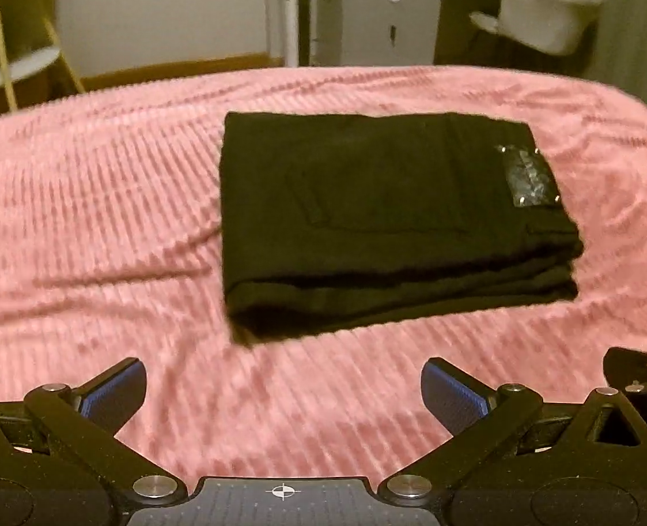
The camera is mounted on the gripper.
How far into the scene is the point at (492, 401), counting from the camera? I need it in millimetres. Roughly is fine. 98 mm
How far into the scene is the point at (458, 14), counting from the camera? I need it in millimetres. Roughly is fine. 1500 mm
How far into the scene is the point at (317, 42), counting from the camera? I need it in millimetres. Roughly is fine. 1626 mm
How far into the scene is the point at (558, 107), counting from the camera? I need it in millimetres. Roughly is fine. 651 mm
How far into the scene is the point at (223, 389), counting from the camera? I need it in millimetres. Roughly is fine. 295 mm
